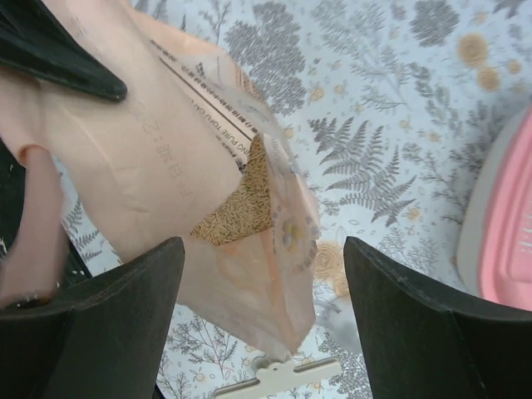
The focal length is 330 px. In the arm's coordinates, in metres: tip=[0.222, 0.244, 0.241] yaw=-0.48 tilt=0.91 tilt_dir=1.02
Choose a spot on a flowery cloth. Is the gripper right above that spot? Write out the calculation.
Flowery cloth: at (407, 86)
Where the gripper would land: (247, 226)
Gap right in the picture ≈ 0.189 m
Gap up in the picture ≈ 0.167 m
Picture right, in the arm's axes = (cos(yaw), sin(yaw)) = (cos(-0.48), sin(-0.48)) = (0.887, -0.462)
Picture up, in the arm's axes = (-sin(yaw), cos(yaw)) = (0.462, 0.887)
Move = gap right × picture right + gap up × picture up = 0.189 × (0.887, -0.462) + 0.167 × (0.462, 0.887) = (0.245, 0.061) m
New position = tip + move = (0.222, 0.244) + (0.245, 0.061) = (0.467, 0.305) m
Length of the move = √(0.245² + 0.061²) = 0.252 m
Lined up (within 0.02 m)? 0.252 ≥ 0.02, so no
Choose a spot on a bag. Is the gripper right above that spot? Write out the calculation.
Bag: at (189, 160)
Where the gripper would land: (247, 226)
Gap right in the picture ≈ -0.036 m
Gap up in the picture ≈ 0.040 m
Picture right, in the arm's axes = (cos(yaw), sin(yaw)) = (cos(-0.48), sin(-0.48)) = (0.887, -0.462)
Picture up, in the arm's axes = (-sin(yaw), cos(yaw)) = (0.462, 0.887)
Move = gap right × picture right + gap up × picture up = -0.036 × (0.887, -0.462) + 0.040 × (0.462, 0.887) = (-0.013, 0.052) m
New position = tip + move = (0.222, 0.244) + (-0.013, 0.052) = (0.209, 0.296) m
Length of the move = √((-0.013)² + 0.052²) = 0.054 m
Lined up (within 0.02 m)? 0.054 ≥ 0.02, so no
